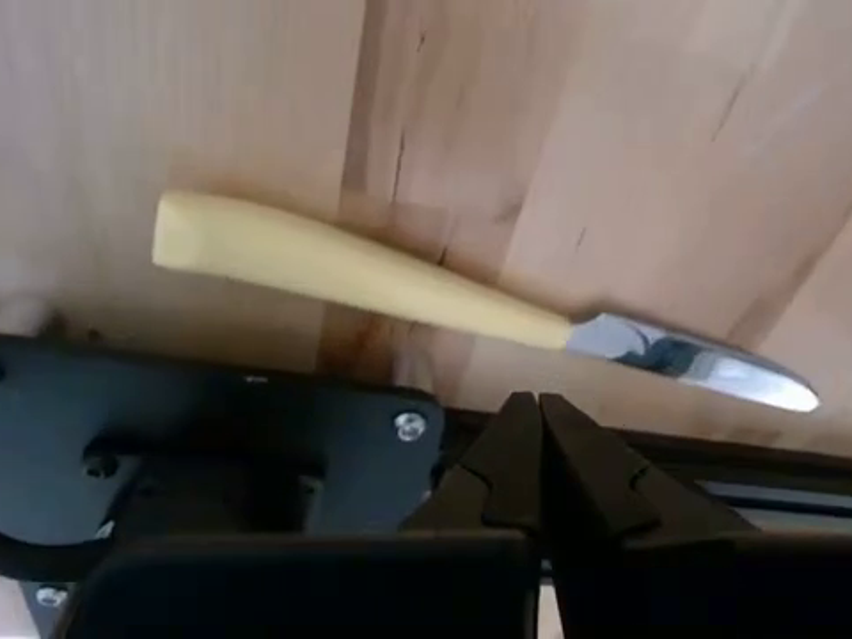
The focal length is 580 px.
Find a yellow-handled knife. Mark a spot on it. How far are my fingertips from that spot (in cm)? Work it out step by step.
Where the fingertips would meet: pixel (539, 425), depth ≈ 11.0 cm
Yellow-handled knife: pixel (444, 311), depth ≈ 15.7 cm
Forward = object depth - fingertip depth = 15.7 - 11.0 = 4.7 cm
Right of the fingertips ≈ -2.1 cm
Down from the fingertips ≈ -2.3 cm
Distance = sqrt(forward^2 + right^2 + down^2) = sqrt(4.7^2 + (-2.1)^2 + (-2.3)^2) = 5.6 cm
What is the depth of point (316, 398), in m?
0.150
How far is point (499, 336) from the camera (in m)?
0.165
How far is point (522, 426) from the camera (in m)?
0.088
